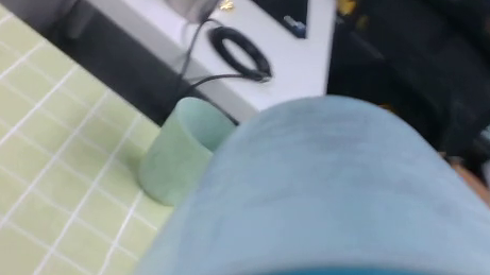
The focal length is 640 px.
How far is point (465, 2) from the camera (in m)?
2.224
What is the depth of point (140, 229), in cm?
62.0
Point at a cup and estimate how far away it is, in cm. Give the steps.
Pixel: (197, 129)
Edge pixels: (151, 197), (212, 106)
Apparent size = √((212 − 151)² + (197 − 106)²) = 110 px
True size ≈ 11.6 cm
Depth = focal length × true size / apparent size = 640 × 11.6 / 110 = 67.5 cm
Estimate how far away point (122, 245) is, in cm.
58.7
